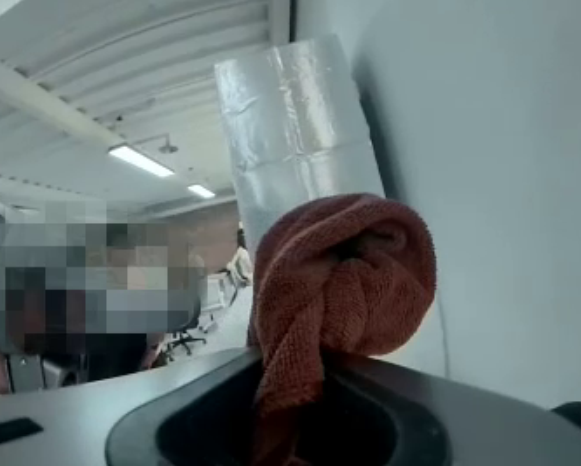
> What is the distance between the camera and the rust-red cloth at [339, 281]? Measure in m. Answer "missing" if you can't see it.
around 0.102 m
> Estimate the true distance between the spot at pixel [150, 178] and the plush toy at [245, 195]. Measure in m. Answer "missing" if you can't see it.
missing
> How far is the spot at pixel [177, 77] from me, looking through this camera? Measure in m.
around 1.906 m
> Estimate the real-world distance between the spot at pixel [147, 2] and the spot at pixel [344, 203]. Measure in m.
around 1.843 m
